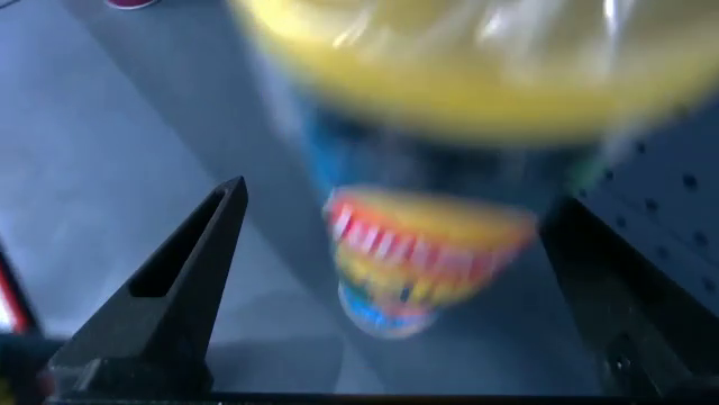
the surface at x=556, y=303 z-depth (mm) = 223
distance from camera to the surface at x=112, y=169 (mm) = 276
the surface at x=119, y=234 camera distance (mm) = 252
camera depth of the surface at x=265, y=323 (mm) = 222
